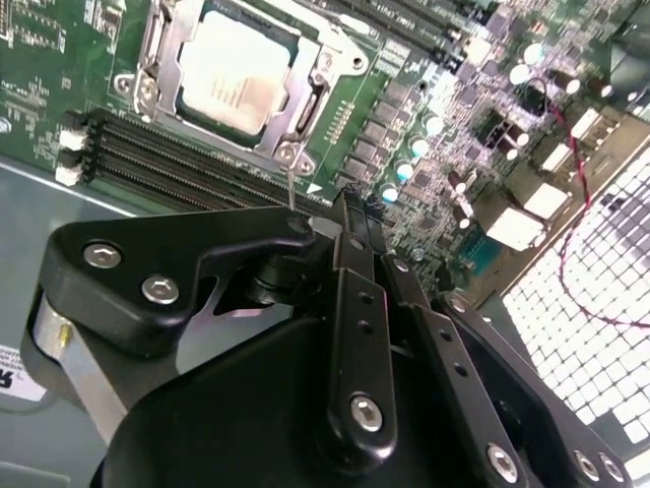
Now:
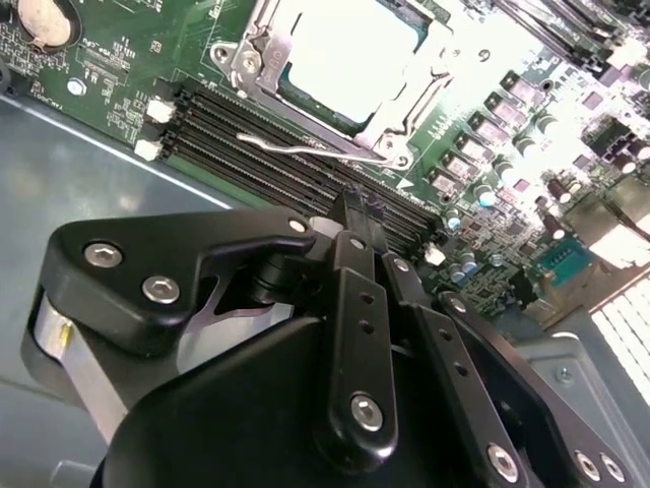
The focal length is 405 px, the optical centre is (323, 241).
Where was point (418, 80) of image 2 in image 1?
[300, 91]
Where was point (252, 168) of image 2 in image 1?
[170, 185]
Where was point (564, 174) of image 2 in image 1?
[459, 166]
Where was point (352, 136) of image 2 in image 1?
[252, 148]
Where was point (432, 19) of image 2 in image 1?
[299, 36]
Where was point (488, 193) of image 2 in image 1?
[390, 190]
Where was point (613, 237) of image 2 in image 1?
[506, 220]
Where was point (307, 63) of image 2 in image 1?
[200, 85]
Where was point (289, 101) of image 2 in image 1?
[189, 121]
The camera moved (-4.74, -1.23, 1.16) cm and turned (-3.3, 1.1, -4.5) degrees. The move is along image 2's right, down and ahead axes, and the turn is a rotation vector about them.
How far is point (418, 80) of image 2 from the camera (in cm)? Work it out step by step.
Same point in image 1: (300, 91)
Lens distortion: small
With the camera's turn undone = (300, 91) rotated by (3.3, -1.1, 4.5) degrees = (305, 62)
Disparity in x = 305 - 418 = -113 px
Pixels from centre = 305 - 323 = -18 px
Depth = (focal length · move right - pixels from centre · move ahead) / disparity = (405 · (-4.74) - (-18) · 1.16) / (-113) = (-1919.7 - (-20.88)) / (-113) = -1898.82 / (-113) = 16.8 cm
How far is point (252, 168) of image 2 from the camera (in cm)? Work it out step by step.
Same point in image 1: (170, 185)
Lens distortion: small
With the camera's turn undone = (170, 185) rotated by (3.3, -1.1, 4.5) degrees = (165, 148)
Disparity in x = 165 - 252 = -87 px
Pixels from centre = 165 - 323 = -158 px
Depth = (focal length · move right - pixels from centre · move ahead) / disparity = (405 · (-4.74) - (-158) · 1.16) / (-87) = (-1919.7 - (-183.28)) / (-87) = -1736.42 / (-87) = 20.0 cm
